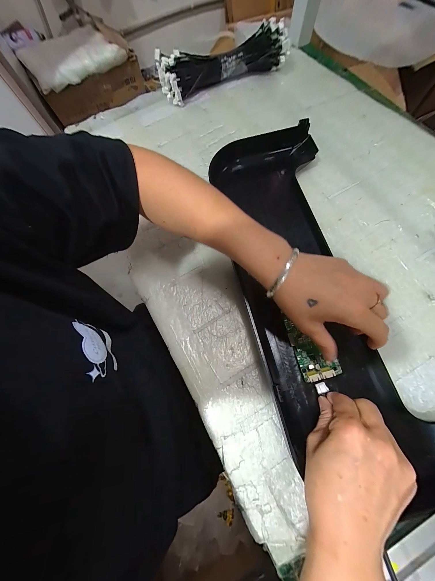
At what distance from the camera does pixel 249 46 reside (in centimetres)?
43.8

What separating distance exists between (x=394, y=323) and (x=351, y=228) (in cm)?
15.0

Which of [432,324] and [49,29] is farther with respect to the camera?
[49,29]

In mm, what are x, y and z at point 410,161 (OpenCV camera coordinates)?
(336, -224, 366)

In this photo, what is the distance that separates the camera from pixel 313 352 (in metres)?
0.266

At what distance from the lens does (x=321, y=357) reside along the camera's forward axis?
0.870 ft

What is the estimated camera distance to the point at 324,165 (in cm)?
37.0

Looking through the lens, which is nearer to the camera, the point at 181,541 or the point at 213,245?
the point at 213,245

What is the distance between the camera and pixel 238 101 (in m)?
0.403

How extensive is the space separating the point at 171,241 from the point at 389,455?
1.107 feet

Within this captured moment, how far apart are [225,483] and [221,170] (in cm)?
101.8

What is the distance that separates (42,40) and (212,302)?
59.65 inches

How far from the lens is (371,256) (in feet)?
1.026

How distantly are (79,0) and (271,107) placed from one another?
118.8cm

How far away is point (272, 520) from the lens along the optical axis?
22.3cm

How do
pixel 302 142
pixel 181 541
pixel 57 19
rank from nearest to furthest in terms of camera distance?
1. pixel 302 142
2. pixel 181 541
3. pixel 57 19

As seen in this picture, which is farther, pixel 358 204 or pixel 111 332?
pixel 358 204

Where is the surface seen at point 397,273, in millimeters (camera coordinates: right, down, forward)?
(259, -25, 304)

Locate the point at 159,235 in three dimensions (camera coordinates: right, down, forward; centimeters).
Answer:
(-9.3, -8.9, 34.0)

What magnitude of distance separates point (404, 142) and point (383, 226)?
0.191m

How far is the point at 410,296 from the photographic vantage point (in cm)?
29.3

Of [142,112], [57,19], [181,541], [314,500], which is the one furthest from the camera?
[57,19]

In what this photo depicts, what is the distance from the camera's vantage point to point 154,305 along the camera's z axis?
303 mm
